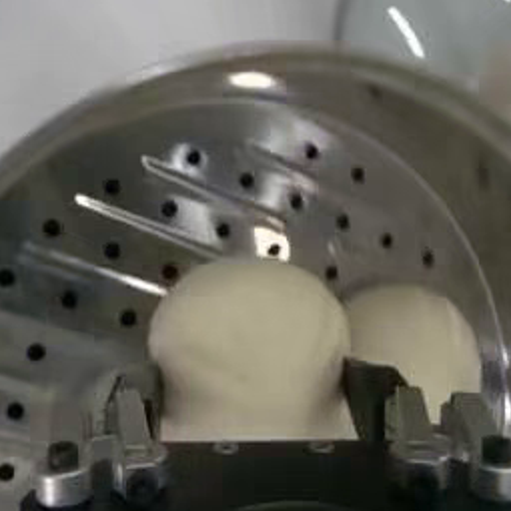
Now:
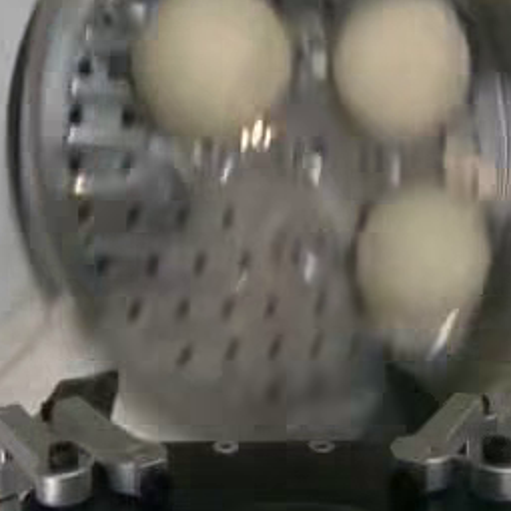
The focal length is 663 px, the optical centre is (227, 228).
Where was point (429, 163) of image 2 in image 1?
hidden
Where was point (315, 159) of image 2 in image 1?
hidden
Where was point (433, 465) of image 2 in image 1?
on the gripper
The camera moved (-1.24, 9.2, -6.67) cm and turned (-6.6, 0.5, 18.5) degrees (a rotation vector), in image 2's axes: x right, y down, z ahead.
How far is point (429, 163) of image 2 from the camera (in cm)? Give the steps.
Match in image 1: hidden, so can't triangulate
Estimated depth ≈ 37.4 cm
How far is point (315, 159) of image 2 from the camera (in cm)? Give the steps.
Match in image 1: hidden, so can't triangulate
Estimated depth ≈ 35.0 cm
